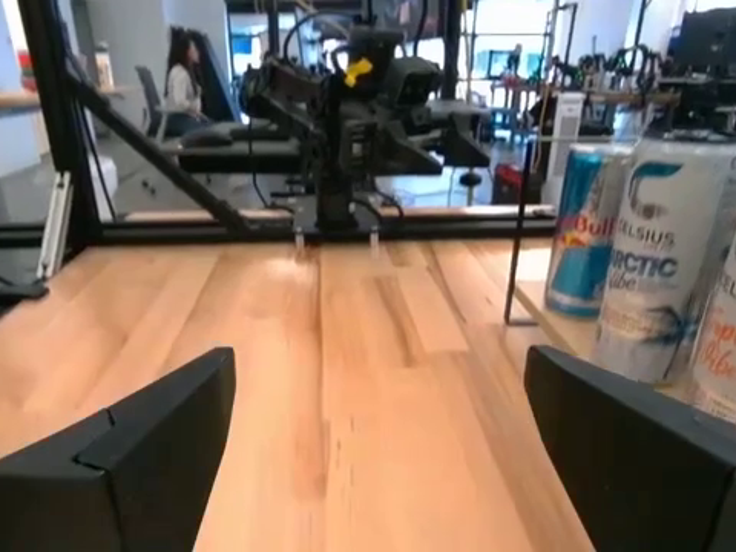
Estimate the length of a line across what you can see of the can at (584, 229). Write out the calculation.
Actual size ≈ 13.4 cm
Edges: (567, 312), (603, 145)
Size in pixels = √((603 − 567)² + (312 − 145)²) = 171 px
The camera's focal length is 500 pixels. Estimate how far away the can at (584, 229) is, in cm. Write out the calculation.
Depth = focal length × actual size ÷ size in pixels = 500 × 13.4 ÷ 171 = 39.2 cm
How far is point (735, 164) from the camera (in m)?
0.262
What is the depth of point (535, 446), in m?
0.336
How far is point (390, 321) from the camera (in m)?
0.504
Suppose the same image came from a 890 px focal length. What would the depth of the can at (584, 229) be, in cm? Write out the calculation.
Depth = focal length × actual size ÷ size in pixels = 890 × 13.4 ÷ 171 = 69.7 cm
